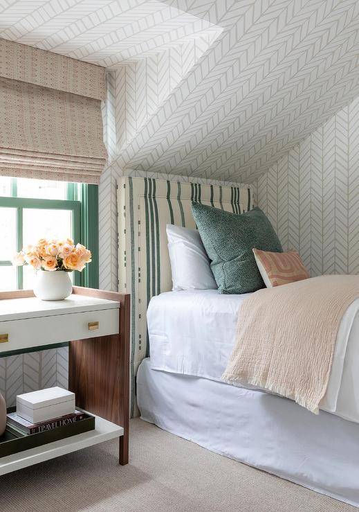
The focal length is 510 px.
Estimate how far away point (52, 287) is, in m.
2.289
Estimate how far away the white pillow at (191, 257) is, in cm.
283.4
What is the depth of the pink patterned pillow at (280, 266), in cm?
261.1
